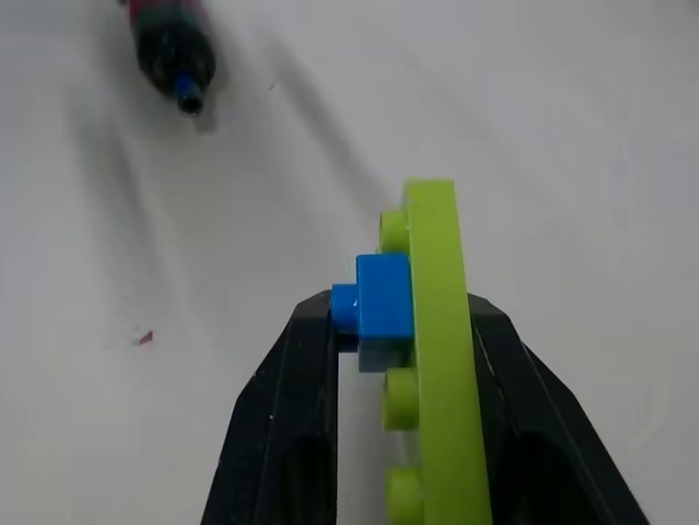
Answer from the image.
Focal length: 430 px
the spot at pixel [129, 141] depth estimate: 19.3 cm
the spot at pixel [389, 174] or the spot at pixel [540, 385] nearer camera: the spot at pixel [540, 385]
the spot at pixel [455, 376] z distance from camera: 7.1 cm
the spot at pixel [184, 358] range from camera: 14.1 cm
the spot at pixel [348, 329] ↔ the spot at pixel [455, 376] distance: 2.2 cm
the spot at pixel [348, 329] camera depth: 8.2 cm
